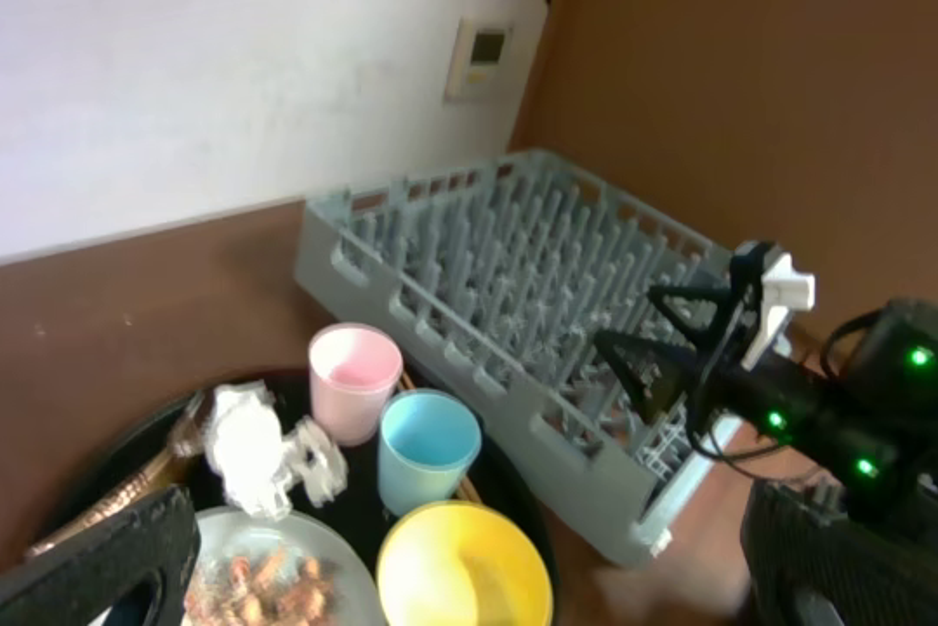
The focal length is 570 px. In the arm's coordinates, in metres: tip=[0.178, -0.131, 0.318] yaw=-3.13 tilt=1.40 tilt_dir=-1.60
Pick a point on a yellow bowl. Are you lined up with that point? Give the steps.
Yellow bowl: pixel (462, 576)
Where the gripper would land if lowered vertically: below the image
Gap right in the image ≈ 0.071 m
Gap up in the image ≈ 0.170 m
Image right, in the arm's axes = (cos(yaw), sin(yaw)) = (cos(-3.13), sin(-3.13)) = (-1.000, -0.012)
Image up, in the arm's axes = (-sin(yaw), cos(yaw)) = (0.012, -1.000)
Move = gap right × image right + gap up × image up = 0.071 × (-1.000, -0.012) + 0.170 × (0.012, -1.000) = (-0.069, -0.171) m
New position = tip + move = (0.178, -0.131) + (-0.069, -0.171) = (0.109, -0.302) m
Length of the move = √((-0.069)² + (-0.171)²) = 0.184 m
Lined up (within 0.02 m)? 0.184 ≥ 0.02, so no
